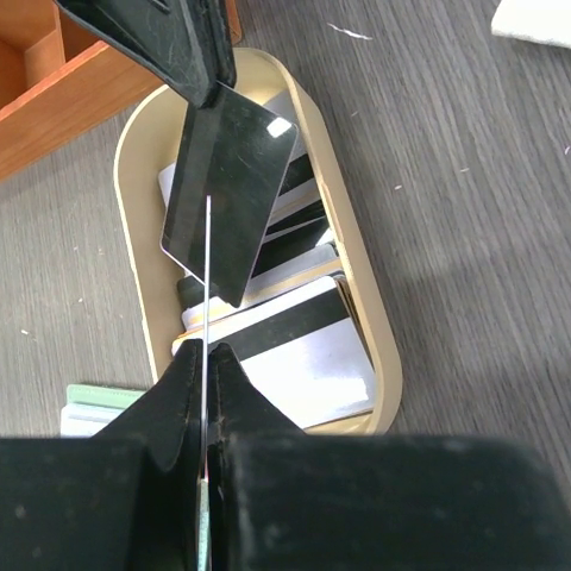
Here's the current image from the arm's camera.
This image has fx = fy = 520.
<question>What is the depth gap between the gripper fingertips and the black card located at [237, 145], along the approach direction only? Write numbers in words.</question>
<answer>Three inches.</answer>
<question>From the wrist camera, does the black card located at [237, 145] show up left or right of the gripper?</question>
<answer>Right.</answer>
